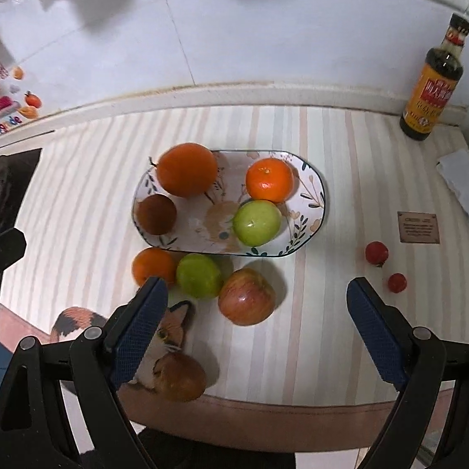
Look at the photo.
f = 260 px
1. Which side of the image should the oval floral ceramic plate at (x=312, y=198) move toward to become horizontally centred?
left
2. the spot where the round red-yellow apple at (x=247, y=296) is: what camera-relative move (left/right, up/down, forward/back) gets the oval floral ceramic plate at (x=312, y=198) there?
left: 0.086m, down: 0.106m and back: 0.082m
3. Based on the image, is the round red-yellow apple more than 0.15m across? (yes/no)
no
